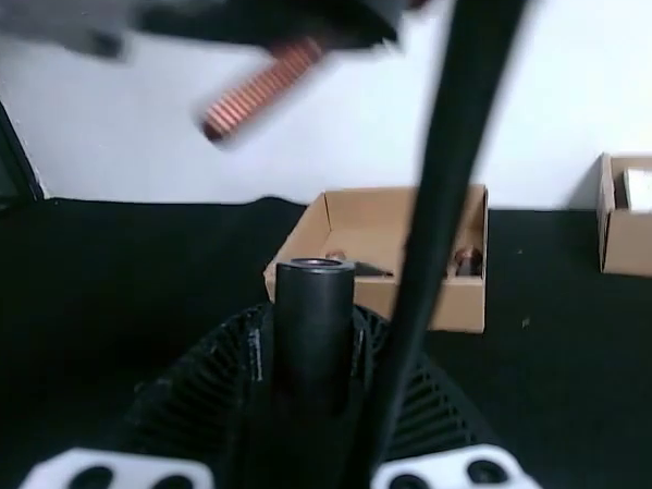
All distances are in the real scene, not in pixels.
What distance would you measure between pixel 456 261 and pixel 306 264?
29.3cm

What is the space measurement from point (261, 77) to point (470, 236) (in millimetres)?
348

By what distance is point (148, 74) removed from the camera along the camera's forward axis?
1.752 ft

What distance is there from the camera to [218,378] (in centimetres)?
9.9

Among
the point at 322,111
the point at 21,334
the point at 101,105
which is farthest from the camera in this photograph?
the point at 101,105

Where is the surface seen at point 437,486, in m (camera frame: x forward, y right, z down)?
(0.073, 0.017, 0.036)

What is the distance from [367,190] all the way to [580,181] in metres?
0.192

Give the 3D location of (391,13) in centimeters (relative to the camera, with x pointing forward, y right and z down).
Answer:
(12.5, 1.7, -5.8)

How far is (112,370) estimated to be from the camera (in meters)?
0.356

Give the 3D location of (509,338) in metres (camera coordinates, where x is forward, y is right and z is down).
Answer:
(0.316, 0.119, 0.061)

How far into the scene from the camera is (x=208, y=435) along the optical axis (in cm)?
8.6

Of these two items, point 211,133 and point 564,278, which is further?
point 564,278

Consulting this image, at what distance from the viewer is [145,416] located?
8.6cm

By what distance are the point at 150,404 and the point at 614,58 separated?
0.428 m

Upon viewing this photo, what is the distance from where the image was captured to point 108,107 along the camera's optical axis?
0.573 metres

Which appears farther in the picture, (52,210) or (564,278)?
(52,210)

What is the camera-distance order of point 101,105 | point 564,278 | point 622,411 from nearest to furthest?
point 622,411, point 564,278, point 101,105

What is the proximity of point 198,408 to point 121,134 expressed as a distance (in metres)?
0.566

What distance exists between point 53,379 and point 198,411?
32.7cm

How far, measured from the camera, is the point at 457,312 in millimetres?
322

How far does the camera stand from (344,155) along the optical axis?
0.508 meters

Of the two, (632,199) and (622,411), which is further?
(632,199)

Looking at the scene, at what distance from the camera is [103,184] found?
25.13 inches
